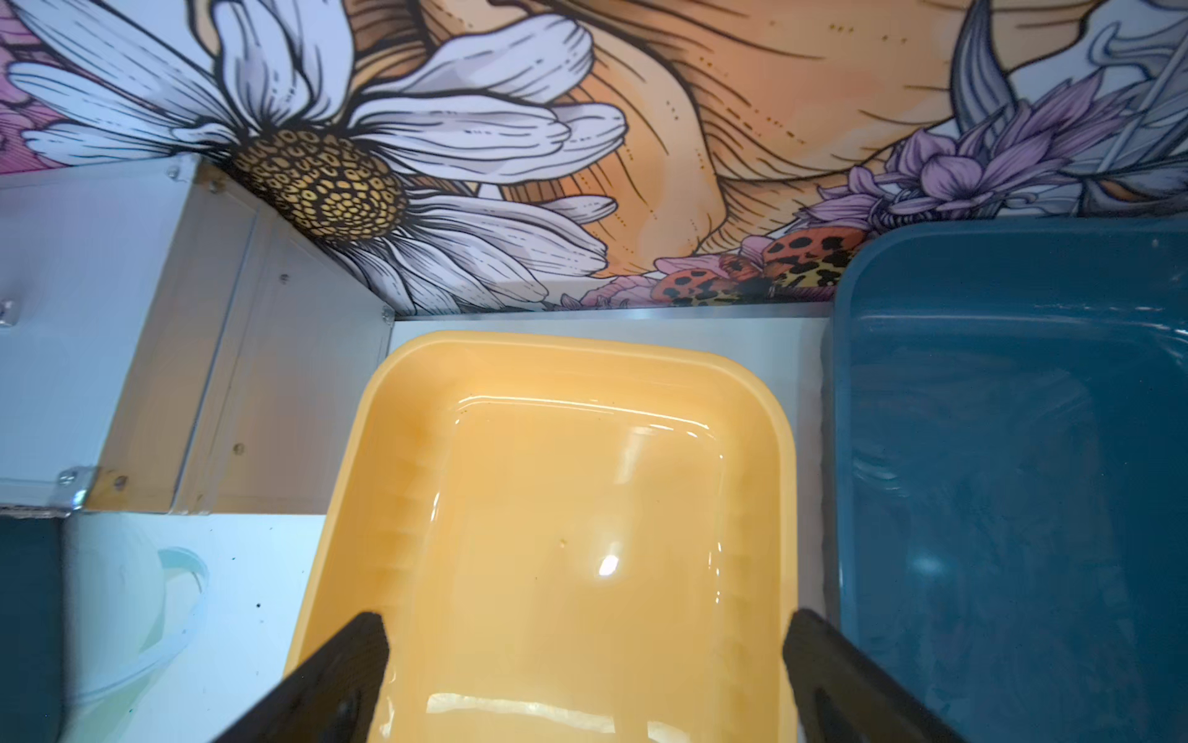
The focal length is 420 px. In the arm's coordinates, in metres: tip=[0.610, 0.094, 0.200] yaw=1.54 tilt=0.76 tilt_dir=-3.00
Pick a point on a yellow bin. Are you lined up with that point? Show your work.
Yellow bin: pixel (564, 475)
Spot straight below the gripper: (630, 555)
Error right in the image ≈ -0.044 m
Error up in the image ≈ 0.048 m
Image right, in the arm's axes = (cos(yaw), sin(yaw)) = (cos(1.54), sin(1.54)) = (0.031, 1.000)
Image up, in the arm's axes = (-sin(yaw), cos(yaw)) = (-1.000, 0.031)
Move = error right × image right + error up × image up = -0.044 × (0.031, 1.000) + 0.048 × (-1.000, 0.031) = (-0.049, -0.043) m
Target = tip + move = (0.610, 0.094) + (-0.049, -0.043) = (0.561, 0.051) m
Length of the move = √((-0.049)² + (-0.043)²) = 0.065 m
Lined up (within 0.02 m)? 0.065 ≥ 0.02, so no
